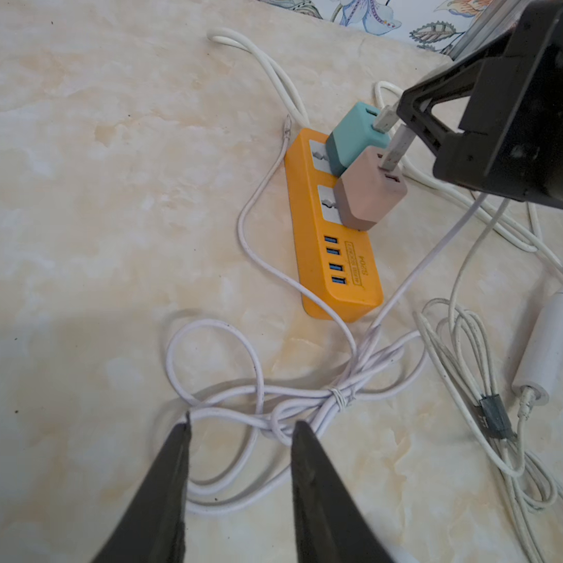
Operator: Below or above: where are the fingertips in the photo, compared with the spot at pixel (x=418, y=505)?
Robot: above
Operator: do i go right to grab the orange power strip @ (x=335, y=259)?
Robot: yes
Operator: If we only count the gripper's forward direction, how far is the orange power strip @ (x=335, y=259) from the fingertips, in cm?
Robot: 15.2
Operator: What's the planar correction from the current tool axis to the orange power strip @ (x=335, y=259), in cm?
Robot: right: 6.5; down: 3.0
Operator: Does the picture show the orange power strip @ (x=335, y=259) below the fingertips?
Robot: no
